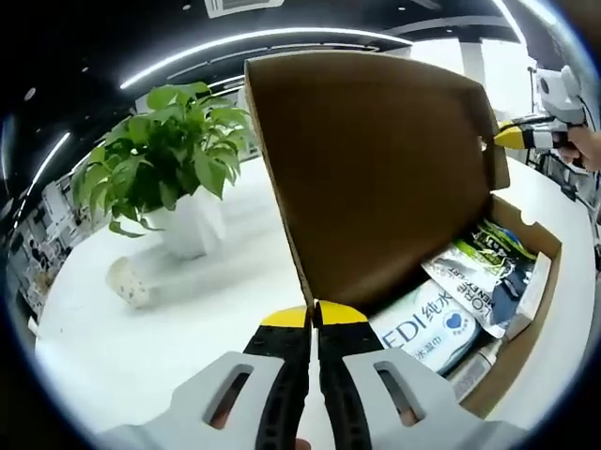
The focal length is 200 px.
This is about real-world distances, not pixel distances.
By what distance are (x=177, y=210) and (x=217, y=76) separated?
249.12 inches

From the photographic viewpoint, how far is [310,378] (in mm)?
152

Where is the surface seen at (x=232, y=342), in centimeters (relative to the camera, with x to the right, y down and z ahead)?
(-9.4, 15.4, 19.6)

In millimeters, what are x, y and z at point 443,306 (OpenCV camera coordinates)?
(118, 77, 132)

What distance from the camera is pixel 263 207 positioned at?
0.456 m

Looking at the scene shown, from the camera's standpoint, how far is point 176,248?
1.054ft

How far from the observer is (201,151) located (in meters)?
0.220

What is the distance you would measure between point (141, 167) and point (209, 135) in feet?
0.470

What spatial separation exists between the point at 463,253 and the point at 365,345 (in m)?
0.184

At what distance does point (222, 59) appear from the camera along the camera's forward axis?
138.95 inches

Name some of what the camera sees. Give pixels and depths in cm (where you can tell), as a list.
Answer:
- packets (441, 310): 12.9 cm
- lid (376, 178)

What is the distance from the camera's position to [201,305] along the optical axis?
248mm

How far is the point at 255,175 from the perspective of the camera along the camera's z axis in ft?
2.146

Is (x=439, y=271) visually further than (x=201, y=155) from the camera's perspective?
No

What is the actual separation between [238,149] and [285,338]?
384mm

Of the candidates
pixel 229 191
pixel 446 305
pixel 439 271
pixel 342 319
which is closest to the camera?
pixel 342 319

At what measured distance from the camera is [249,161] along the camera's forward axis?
825 millimetres

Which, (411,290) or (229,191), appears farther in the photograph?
(229,191)
